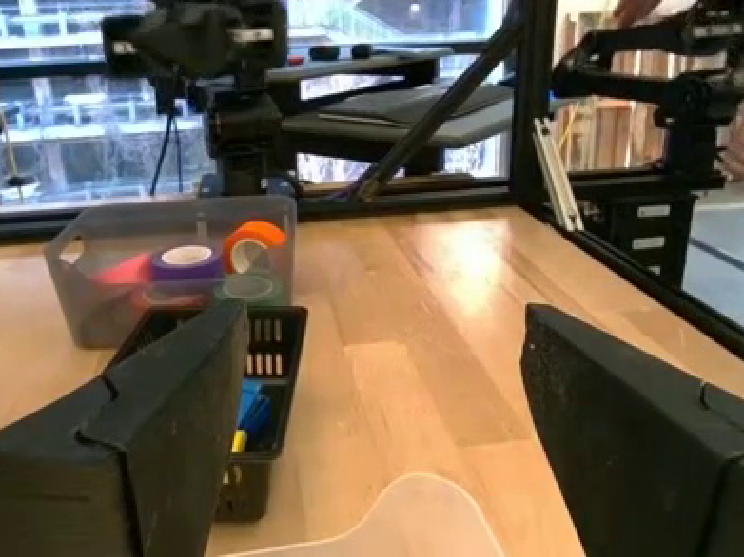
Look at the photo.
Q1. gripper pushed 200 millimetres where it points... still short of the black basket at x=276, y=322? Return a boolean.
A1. true

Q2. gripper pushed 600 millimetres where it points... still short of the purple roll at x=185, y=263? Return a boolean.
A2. false

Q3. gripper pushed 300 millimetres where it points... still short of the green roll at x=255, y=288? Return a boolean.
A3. true

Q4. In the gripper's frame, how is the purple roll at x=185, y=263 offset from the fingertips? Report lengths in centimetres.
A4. left 12.6 centimetres, down 15.4 centimetres, forward 37.4 centimetres

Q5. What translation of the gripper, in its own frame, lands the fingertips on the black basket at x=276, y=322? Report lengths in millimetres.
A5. left 43 millimetres, down 157 millimetres, forward 282 millimetres

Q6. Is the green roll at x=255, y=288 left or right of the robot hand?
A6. left

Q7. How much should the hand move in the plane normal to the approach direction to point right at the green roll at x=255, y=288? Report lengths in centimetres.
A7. left 6.8 centimetres, down 17.5 centimetres

